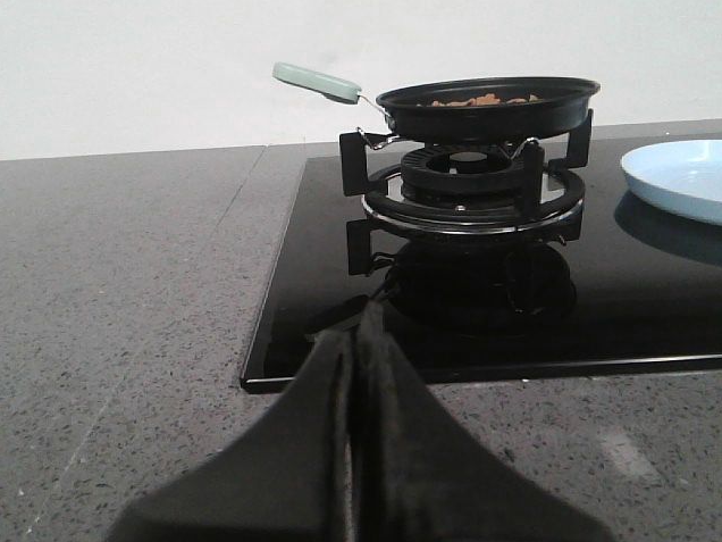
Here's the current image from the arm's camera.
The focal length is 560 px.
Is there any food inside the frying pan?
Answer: Yes, there is.
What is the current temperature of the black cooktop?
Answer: The temperature of the cooktop cannot be determined from the photo.
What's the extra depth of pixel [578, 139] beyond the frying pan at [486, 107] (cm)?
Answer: 11.6
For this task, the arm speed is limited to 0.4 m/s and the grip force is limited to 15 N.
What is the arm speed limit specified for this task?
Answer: 0.4 m/s
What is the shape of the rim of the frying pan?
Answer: The rim of the frying pan is round.
